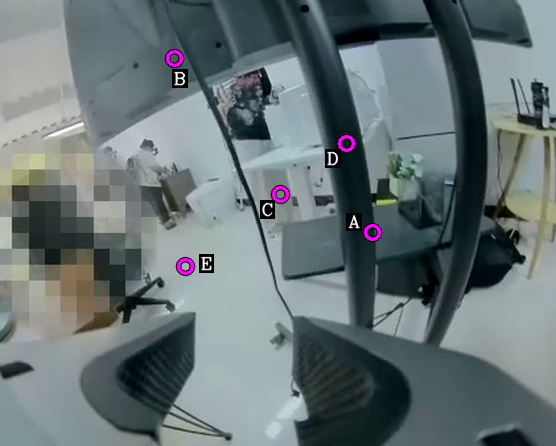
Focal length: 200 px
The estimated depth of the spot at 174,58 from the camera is 10 inches.
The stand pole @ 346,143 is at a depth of 9 inches.
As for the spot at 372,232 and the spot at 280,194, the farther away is the spot at 280,194.
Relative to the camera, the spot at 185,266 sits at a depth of 68 inches.
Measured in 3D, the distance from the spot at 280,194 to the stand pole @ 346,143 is 58 inches.
